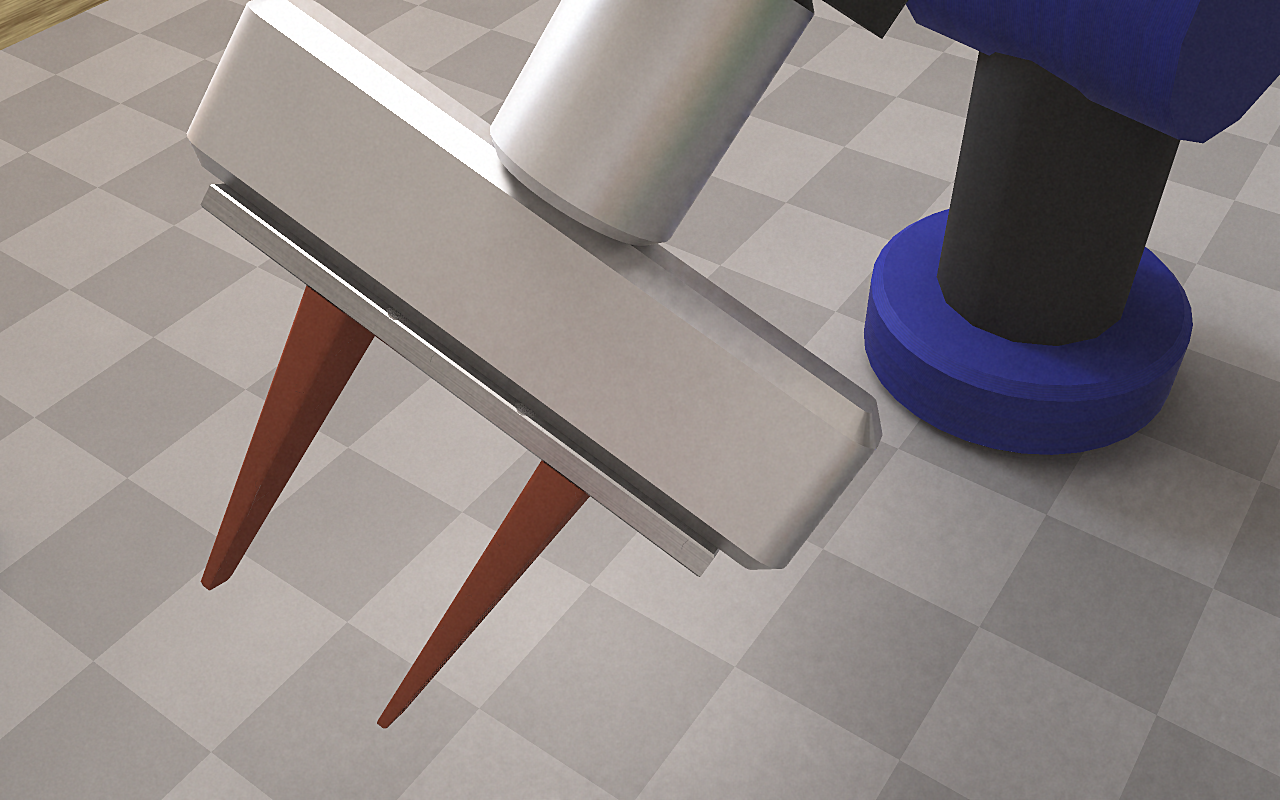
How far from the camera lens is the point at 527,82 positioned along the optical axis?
227 millimetres

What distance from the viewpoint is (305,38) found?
9.54 inches

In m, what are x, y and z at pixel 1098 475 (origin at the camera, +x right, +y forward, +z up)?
(0.166, 0.433, -0.027)

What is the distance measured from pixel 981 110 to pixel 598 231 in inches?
8.52

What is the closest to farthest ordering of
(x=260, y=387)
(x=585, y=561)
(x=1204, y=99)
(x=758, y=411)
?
(x=758, y=411), (x=1204, y=99), (x=585, y=561), (x=260, y=387)

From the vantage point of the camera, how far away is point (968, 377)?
1.394ft

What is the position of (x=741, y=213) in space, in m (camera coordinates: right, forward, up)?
(0.047, 0.555, 0.087)

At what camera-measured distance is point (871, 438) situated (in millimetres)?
229

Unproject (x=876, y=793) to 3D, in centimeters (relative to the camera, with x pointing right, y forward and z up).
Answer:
(6.9, 34.7, -11.4)

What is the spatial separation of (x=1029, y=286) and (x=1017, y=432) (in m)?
0.053

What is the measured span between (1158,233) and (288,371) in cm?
42.0

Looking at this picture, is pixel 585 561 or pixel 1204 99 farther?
pixel 585 561

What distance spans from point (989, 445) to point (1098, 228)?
0.289ft

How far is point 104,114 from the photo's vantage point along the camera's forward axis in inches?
24.96

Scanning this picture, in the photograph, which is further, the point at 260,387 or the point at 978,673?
the point at 260,387

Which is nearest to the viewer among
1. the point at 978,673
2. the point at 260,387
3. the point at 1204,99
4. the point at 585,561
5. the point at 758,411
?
the point at 758,411

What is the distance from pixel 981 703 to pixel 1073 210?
16.2cm

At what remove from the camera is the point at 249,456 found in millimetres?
271

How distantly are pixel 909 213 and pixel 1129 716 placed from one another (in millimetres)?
264

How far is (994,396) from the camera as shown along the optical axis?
423 millimetres

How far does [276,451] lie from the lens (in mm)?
268

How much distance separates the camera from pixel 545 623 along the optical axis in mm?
393

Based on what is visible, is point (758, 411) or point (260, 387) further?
point (260, 387)
